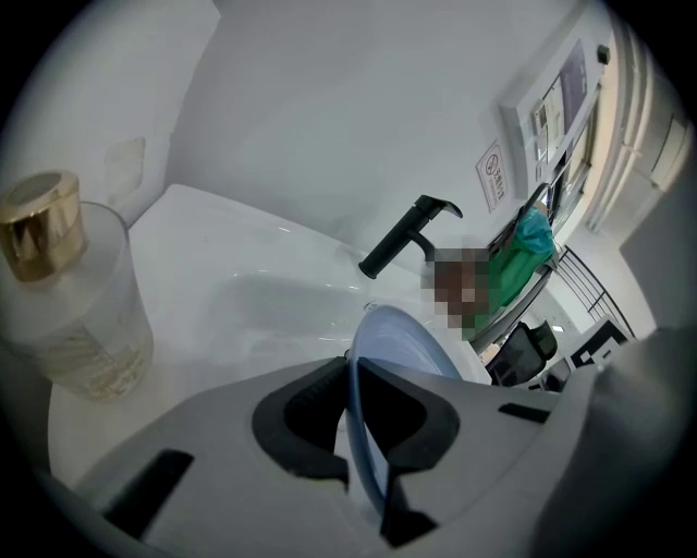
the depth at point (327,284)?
9.5 inches
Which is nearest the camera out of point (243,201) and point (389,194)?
point (243,201)
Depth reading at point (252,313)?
7.6 inches
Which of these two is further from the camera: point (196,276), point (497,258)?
point (497,258)
